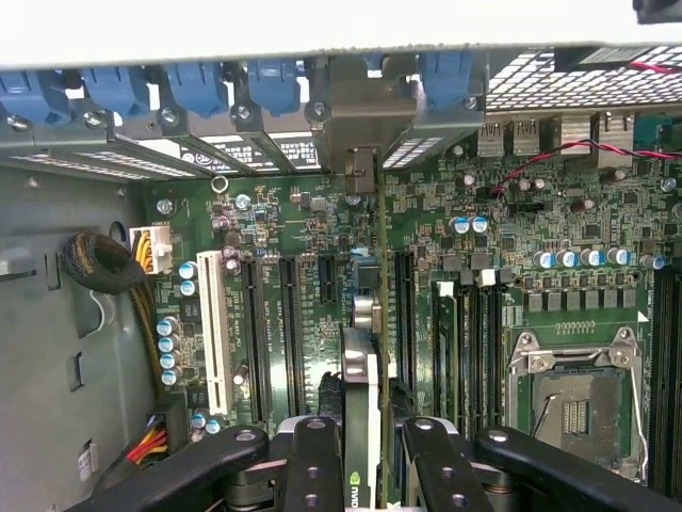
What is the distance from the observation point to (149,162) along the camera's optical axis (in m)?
0.158

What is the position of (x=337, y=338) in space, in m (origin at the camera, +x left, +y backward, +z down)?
(0.002, -0.230, 0.043)

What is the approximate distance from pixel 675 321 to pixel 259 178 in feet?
0.791

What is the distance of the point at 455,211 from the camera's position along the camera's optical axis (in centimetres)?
22.4

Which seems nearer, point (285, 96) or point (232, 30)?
point (232, 30)

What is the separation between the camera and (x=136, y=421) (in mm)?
214

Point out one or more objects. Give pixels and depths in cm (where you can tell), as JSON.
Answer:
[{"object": "gpu", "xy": [363, 395]}, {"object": "motherboard", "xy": [553, 225], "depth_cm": 22.5}]

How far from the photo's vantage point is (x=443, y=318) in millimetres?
228

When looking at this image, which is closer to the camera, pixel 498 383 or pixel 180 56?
pixel 180 56

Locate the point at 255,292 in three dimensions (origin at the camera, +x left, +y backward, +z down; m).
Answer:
(0.046, -0.225, 0.017)

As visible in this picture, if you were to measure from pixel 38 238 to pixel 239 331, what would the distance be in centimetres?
10.5

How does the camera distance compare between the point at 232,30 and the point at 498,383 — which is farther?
the point at 498,383

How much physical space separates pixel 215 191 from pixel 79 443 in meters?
0.129

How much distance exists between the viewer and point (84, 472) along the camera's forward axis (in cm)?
17.2

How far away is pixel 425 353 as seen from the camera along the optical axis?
0.756 ft

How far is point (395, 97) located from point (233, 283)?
0.146 metres

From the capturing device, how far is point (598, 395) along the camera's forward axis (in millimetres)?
234

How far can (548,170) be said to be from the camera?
0.222m
